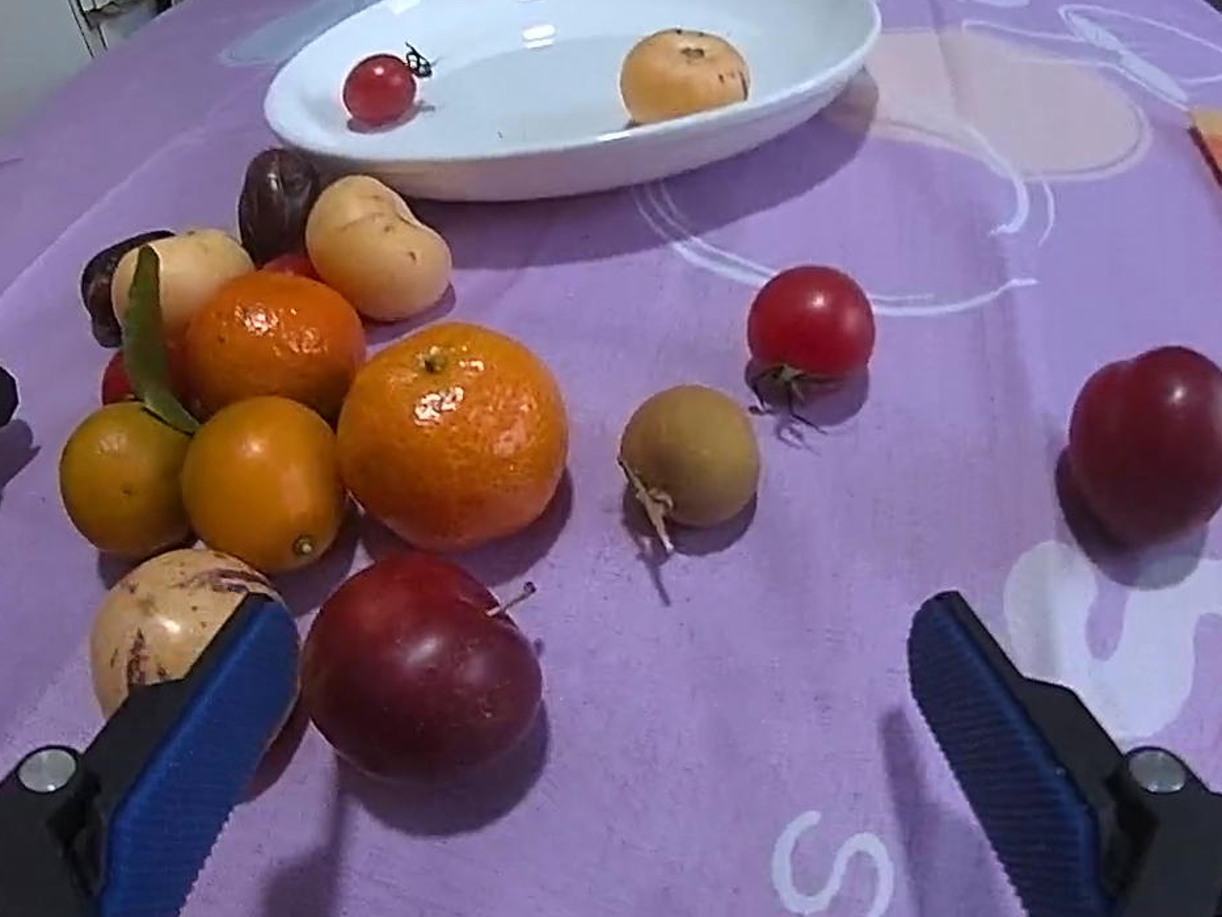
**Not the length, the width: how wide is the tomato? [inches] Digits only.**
1.2

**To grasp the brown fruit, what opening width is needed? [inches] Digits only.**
1.1

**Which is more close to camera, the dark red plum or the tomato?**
dark red plum

